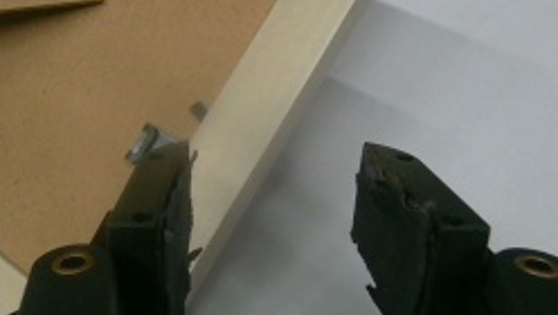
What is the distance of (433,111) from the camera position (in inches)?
8.72

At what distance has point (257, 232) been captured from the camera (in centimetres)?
18.7

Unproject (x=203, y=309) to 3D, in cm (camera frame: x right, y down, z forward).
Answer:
(-2.7, 5.4, 17.1)

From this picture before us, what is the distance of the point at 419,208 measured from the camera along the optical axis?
0.078 metres

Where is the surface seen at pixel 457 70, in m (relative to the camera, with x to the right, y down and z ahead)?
(0.081, -0.040, 0.235)

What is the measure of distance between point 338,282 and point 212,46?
0.094m

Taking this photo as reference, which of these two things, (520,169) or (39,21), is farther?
(520,169)

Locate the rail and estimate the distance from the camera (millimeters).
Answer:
(291,61), 151 millimeters

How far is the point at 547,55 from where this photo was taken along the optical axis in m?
0.242

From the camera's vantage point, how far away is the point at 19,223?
15.6 centimetres

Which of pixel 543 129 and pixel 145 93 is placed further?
pixel 543 129

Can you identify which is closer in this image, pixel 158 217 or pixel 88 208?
pixel 158 217

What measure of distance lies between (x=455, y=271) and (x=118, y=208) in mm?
52

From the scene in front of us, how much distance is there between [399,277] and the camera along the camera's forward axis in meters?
0.083

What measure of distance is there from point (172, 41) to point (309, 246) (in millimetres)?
89

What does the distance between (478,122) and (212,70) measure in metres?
0.123

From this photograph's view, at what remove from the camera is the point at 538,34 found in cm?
24.9

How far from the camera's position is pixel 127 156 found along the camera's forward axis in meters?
0.155
